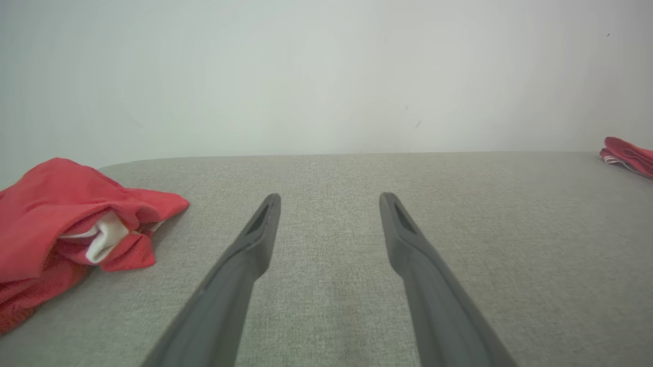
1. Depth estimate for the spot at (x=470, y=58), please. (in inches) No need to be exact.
18 in.
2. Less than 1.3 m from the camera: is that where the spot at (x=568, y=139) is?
Yep.
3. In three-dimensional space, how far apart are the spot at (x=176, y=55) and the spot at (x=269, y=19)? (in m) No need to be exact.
0.18 m.
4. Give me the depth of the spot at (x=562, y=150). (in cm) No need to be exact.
59 cm.
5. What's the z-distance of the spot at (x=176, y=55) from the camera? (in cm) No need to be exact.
43 cm.
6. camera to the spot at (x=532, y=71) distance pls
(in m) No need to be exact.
0.49 m.
